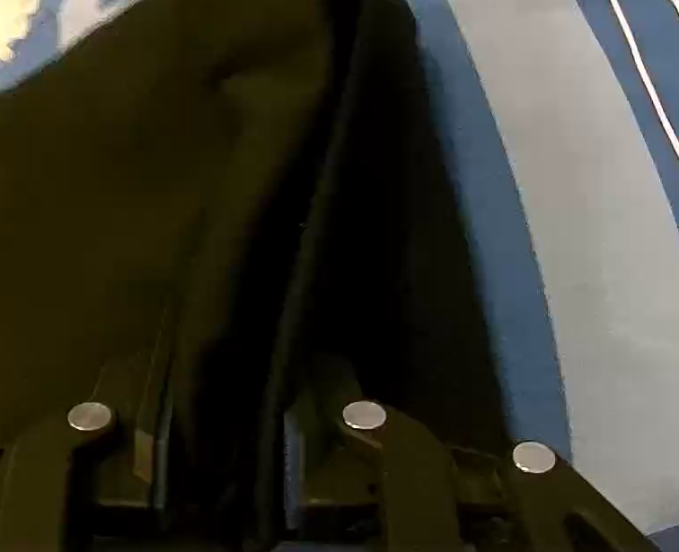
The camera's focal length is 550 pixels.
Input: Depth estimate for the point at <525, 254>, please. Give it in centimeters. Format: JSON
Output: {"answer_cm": 15.8}
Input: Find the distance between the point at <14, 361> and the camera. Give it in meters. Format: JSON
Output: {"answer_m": 0.183}
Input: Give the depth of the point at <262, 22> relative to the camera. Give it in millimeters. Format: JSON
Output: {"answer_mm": 134}
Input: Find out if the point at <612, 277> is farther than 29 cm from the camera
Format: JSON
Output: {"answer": false}
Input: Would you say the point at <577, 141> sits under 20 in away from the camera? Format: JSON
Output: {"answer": true}
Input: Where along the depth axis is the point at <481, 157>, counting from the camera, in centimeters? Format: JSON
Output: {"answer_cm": 17.0}
